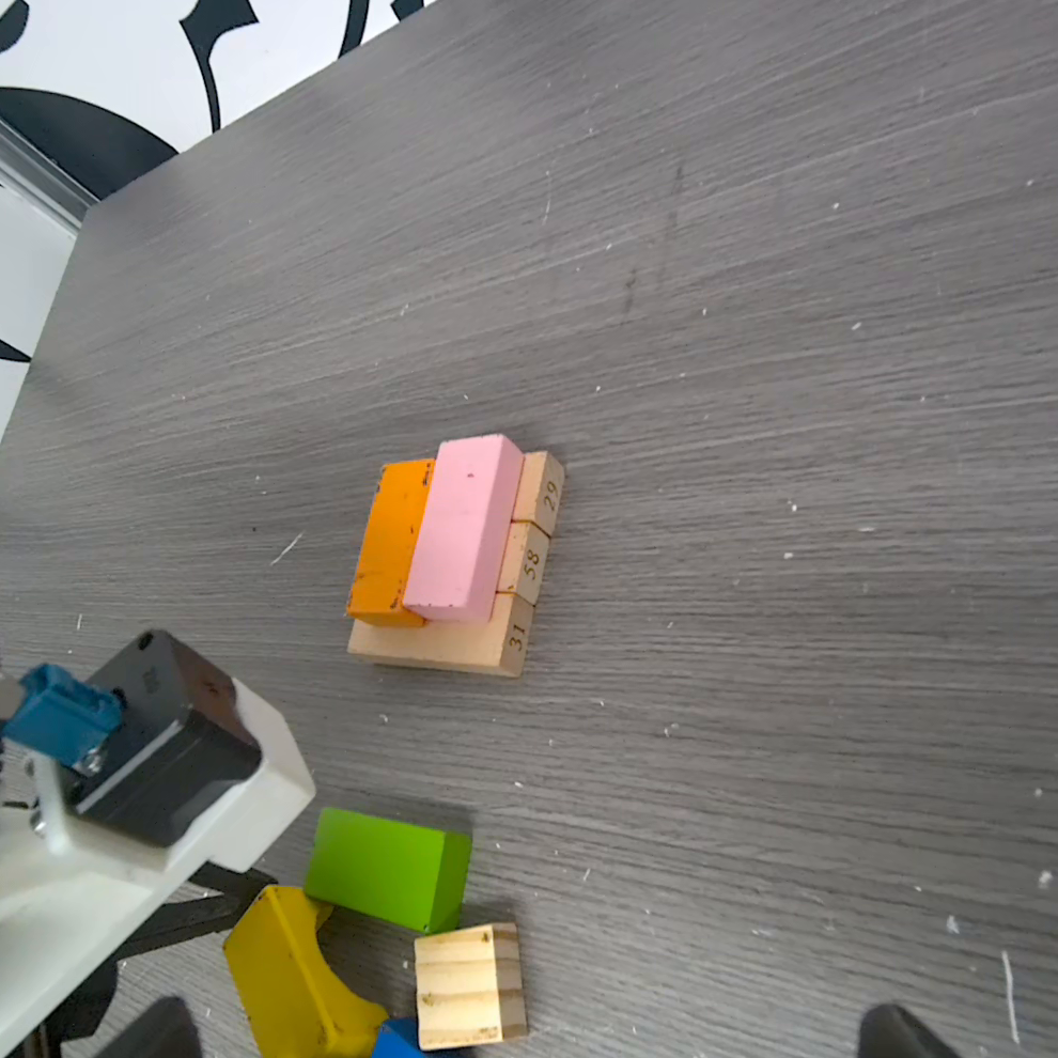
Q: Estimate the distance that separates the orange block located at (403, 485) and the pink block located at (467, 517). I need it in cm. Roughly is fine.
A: Somewhere around 4 centimeters.
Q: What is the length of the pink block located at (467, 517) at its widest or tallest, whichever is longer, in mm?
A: Roughly 63 millimeters.
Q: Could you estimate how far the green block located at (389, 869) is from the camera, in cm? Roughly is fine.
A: Depth: 24 centimeters.
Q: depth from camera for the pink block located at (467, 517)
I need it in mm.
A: Approximately 247 millimeters.
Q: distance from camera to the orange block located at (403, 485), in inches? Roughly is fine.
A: I'd say 11 inches.
